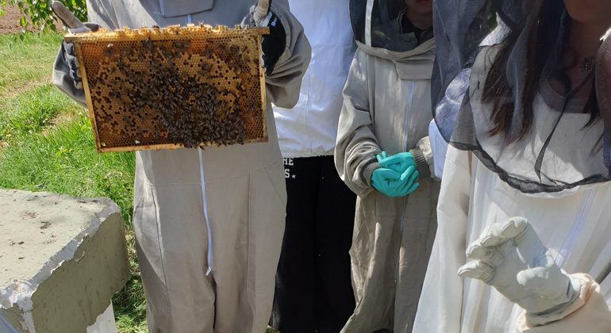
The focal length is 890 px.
Q: ok so the teal rubber glove at pixel (394, 181) and the white leather glove at pixel (520, 268), which one is further away from the camera in this shot
A: teal rubber glove
Q: Do you think pixel (580, 0) or pixel (334, 202) is closer to the camera?
A: pixel (580, 0)
Q: What is the direct line distance between pixel (334, 202) and the teal rubber glove at pixel (394, 181) in centimeters? A rough figure will do. Just the number.
A: 35
Q: What's farther from the viewpoint: pixel (10, 230) or pixel (596, 94)?
A: pixel (10, 230)
Q: I need the actual distance from pixel (10, 230) to the white leather glove at pixel (520, 268), not the on-screen one. In centimeters, please. A rough figure will do. Just the number.
A: 111
